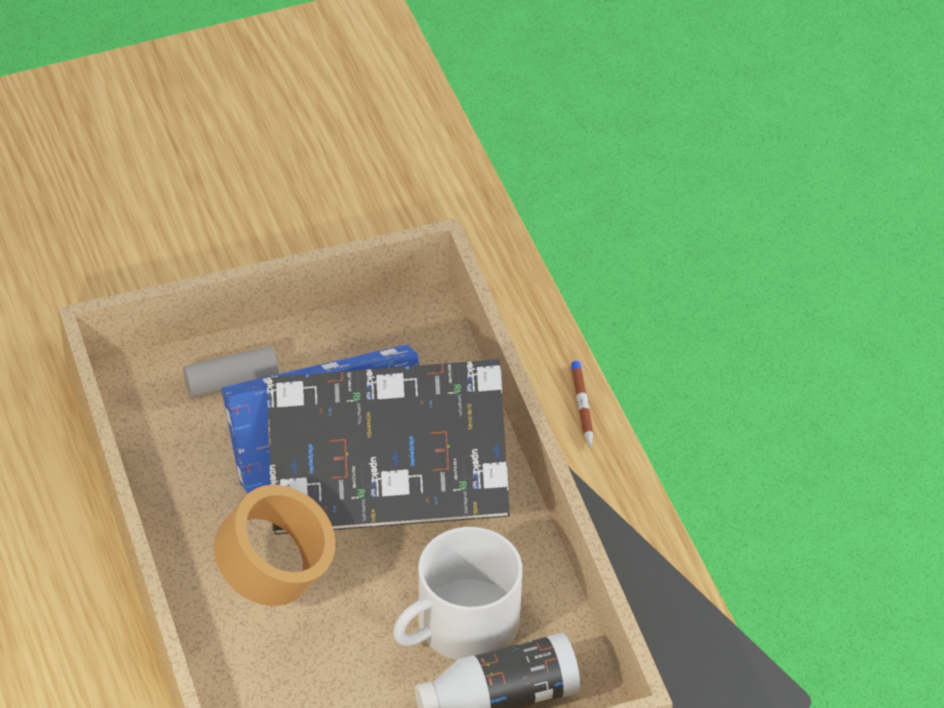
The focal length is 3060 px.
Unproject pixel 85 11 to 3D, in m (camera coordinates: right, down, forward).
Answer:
(-0.584, -0.518, 4.625)

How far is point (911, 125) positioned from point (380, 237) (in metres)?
1.70

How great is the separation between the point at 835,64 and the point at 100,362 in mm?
1900

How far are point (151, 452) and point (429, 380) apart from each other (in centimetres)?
28.7

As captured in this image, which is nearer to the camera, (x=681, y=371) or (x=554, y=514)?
(x=554, y=514)

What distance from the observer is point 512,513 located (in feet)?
9.36

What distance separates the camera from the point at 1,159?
3147mm

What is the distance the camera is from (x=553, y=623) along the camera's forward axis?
277.1cm

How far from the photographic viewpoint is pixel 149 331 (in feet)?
9.71

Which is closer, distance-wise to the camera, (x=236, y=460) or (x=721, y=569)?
(x=236, y=460)

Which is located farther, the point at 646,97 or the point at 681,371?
the point at 646,97

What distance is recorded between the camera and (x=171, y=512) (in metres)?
2.85

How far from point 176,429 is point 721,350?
143.7 centimetres

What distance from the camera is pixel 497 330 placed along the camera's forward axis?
290.6cm

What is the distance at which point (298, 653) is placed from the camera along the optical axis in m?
2.75

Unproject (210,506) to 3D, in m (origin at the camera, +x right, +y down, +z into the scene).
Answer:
(-0.244, 0.142, 2.852)

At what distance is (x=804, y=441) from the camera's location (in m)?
4.10
